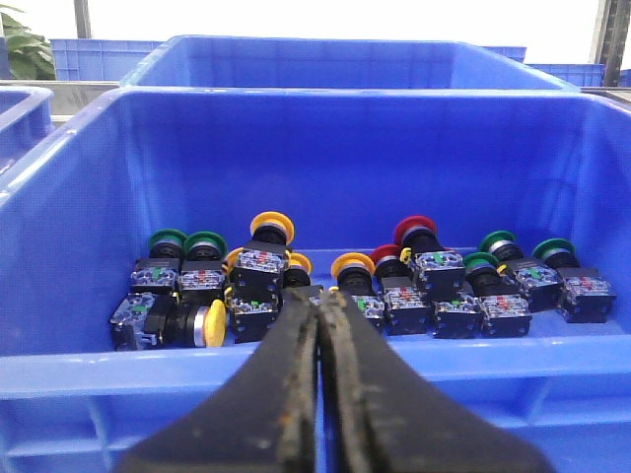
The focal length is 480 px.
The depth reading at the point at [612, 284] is 40 cm.
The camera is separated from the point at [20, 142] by 33 cm.
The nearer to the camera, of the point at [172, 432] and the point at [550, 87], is the point at [172, 432].
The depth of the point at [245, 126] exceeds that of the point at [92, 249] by 10 cm.
